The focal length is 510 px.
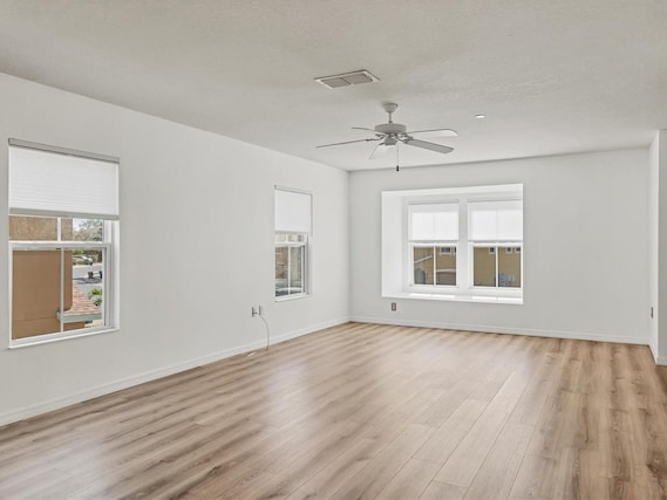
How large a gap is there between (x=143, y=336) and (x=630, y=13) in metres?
4.40

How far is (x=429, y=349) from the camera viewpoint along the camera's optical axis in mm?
6111

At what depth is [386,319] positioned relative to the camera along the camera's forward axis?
803 cm

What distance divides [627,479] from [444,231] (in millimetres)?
5571

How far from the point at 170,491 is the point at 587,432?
2641 mm

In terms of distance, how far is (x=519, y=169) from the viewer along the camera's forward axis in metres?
7.01

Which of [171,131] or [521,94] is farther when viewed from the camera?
[171,131]

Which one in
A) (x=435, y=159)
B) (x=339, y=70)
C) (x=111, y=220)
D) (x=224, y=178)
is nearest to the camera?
(x=339, y=70)

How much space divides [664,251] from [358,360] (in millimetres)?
3407

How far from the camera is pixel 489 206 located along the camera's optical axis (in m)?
7.71

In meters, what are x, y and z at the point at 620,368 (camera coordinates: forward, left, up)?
(5.13, -2.91, -1.20)

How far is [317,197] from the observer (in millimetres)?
7418

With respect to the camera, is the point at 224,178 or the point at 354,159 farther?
the point at 354,159

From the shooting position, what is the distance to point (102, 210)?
438 centimetres

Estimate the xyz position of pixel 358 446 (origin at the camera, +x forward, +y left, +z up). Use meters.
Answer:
(3.21, -0.15, -1.23)

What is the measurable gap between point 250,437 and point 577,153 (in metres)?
5.51

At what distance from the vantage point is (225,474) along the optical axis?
2839mm

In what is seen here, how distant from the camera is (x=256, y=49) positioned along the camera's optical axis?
3182 millimetres

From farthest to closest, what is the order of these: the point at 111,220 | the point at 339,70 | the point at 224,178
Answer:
the point at 224,178, the point at 111,220, the point at 339,70

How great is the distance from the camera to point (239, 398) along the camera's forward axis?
166 inches

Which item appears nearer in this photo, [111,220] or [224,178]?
[111,220]

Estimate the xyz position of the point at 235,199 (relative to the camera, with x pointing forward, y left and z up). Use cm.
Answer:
(585, 112, 57)

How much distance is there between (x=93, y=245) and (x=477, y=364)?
12.6 feet
